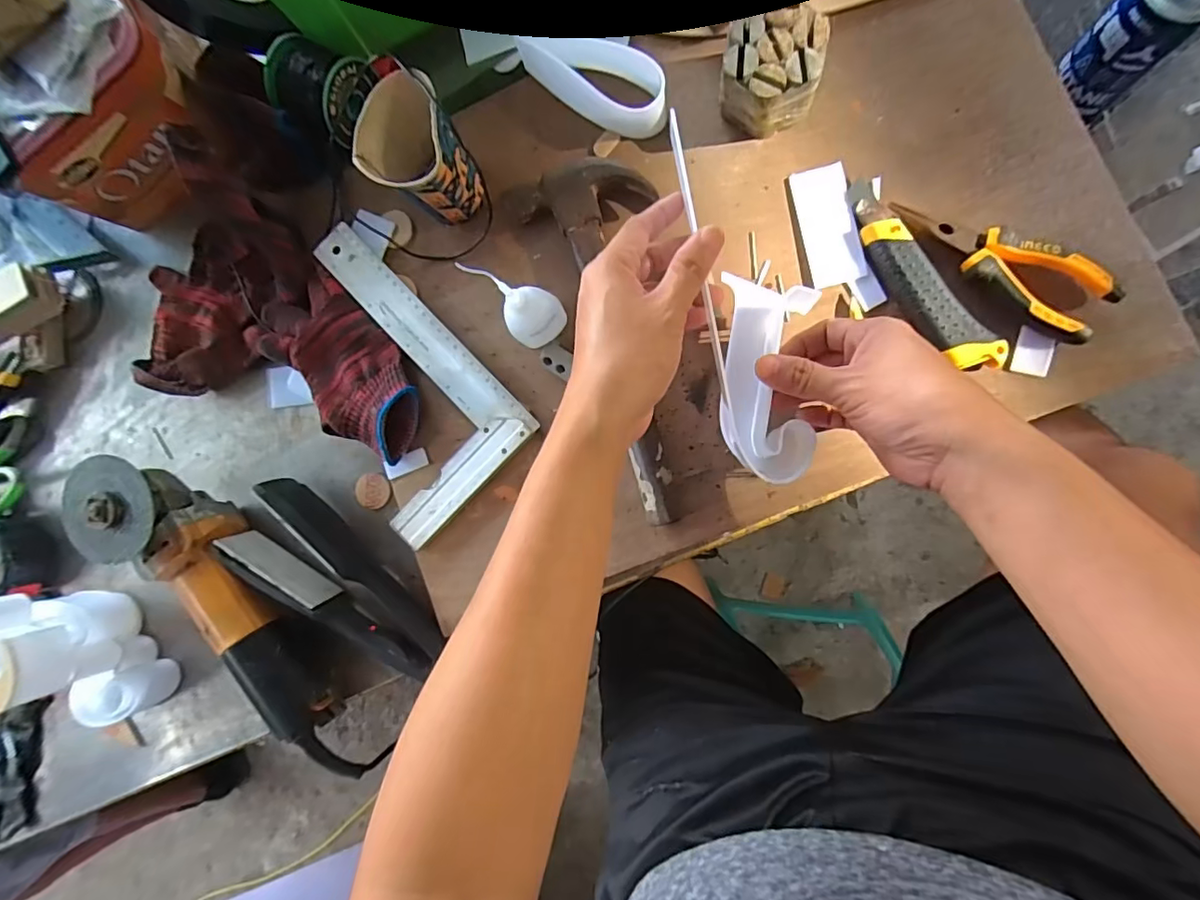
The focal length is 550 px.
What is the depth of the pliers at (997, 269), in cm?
39.3
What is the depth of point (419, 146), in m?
0.397
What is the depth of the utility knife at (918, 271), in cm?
40.4
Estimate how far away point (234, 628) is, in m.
0.439
